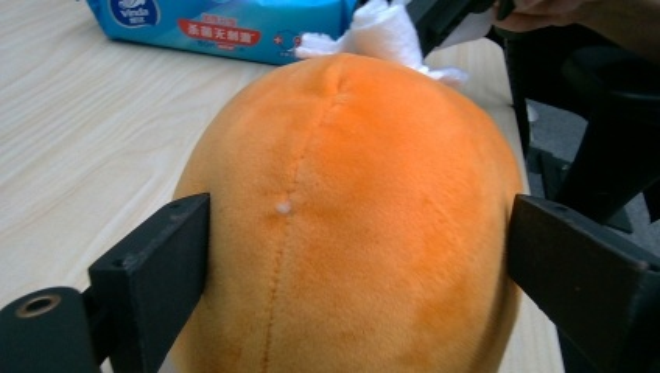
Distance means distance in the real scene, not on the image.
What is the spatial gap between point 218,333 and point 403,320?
44mm

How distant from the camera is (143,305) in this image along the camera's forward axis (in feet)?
0.20

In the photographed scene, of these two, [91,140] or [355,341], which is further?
[91,140]

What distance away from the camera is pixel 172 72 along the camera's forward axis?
25.7 centimetres

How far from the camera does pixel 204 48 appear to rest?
0.27 meters

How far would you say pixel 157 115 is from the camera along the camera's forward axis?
22.3cm

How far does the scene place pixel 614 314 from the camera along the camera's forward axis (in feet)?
0.19

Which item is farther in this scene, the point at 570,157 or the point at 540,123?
the point at 540,123

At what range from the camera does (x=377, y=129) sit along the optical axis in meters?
0.08

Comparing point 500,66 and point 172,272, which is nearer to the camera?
point 172,272

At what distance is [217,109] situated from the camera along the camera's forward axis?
0.777ft

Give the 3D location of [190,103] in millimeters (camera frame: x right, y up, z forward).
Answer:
(-98, 59, 236)

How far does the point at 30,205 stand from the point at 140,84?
11.2 cm

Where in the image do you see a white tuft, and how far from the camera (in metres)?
(382,30), 0.110 metres

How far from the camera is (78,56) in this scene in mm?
251

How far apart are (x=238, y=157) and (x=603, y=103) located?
0.33 m

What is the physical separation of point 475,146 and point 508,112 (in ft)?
0.84

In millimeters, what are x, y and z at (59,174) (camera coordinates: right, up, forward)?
(-146, 6, 181)
